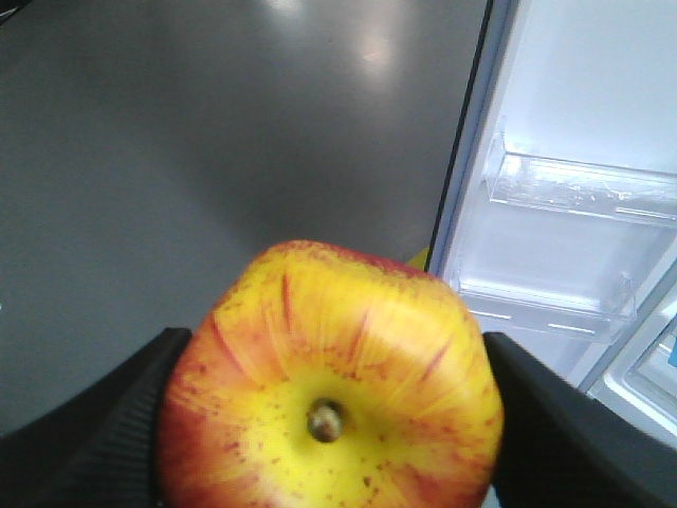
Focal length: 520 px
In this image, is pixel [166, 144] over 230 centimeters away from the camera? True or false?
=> false
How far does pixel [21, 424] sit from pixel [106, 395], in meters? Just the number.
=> 1.317
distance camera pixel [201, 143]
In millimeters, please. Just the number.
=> 1875
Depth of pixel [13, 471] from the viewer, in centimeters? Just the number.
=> 6.5
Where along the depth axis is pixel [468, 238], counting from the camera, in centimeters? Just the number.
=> 82.5
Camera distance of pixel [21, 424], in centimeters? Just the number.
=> 115.8
